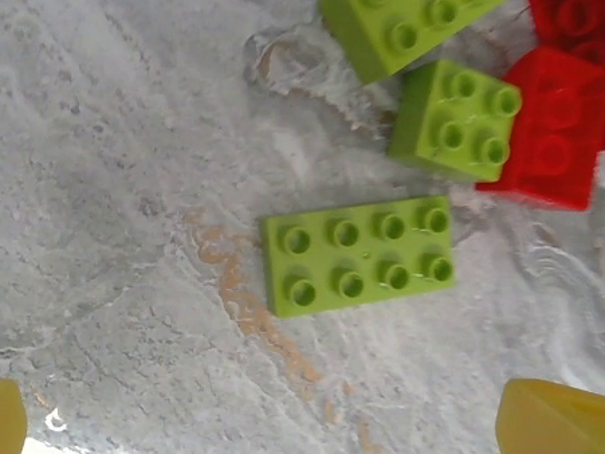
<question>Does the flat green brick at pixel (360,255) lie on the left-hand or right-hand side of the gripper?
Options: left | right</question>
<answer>right</answer>
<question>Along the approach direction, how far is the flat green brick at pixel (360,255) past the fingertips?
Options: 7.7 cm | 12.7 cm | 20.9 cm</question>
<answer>7.7 cm</answer>
